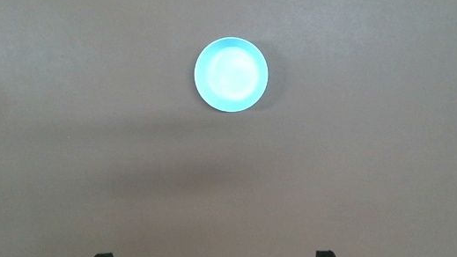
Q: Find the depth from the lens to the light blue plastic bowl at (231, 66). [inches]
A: 23.0 in
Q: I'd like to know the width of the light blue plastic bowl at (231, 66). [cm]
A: 12.1 cm
